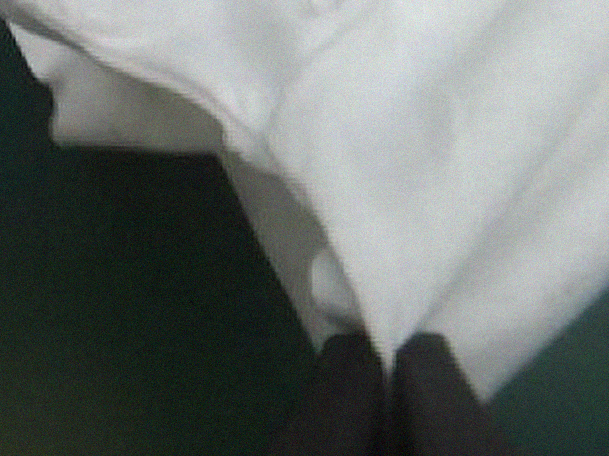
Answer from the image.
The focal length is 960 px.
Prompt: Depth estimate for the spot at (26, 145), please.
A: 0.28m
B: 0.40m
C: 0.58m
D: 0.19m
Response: A

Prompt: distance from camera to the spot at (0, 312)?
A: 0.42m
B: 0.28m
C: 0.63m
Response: B

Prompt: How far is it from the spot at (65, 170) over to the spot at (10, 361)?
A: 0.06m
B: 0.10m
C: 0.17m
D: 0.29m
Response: A

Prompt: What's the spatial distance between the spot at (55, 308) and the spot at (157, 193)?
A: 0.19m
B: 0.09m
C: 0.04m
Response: C

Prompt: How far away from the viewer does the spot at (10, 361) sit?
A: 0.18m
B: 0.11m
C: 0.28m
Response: C

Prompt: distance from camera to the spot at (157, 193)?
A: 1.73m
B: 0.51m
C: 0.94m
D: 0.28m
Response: D

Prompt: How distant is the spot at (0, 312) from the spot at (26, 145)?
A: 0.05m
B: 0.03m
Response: A

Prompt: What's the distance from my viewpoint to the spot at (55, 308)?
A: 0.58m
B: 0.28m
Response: B

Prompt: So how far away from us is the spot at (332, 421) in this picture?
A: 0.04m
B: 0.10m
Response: B

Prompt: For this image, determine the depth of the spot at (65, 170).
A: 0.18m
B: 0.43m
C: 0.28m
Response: C

